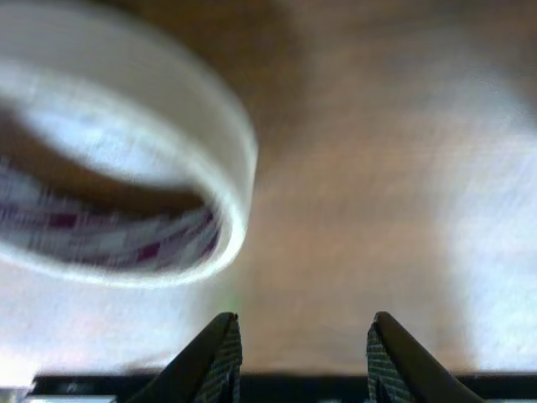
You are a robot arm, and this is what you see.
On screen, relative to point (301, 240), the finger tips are lower.
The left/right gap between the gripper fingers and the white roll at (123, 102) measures 4 centimeters left.
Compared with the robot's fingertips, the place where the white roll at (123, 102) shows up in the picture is higher.
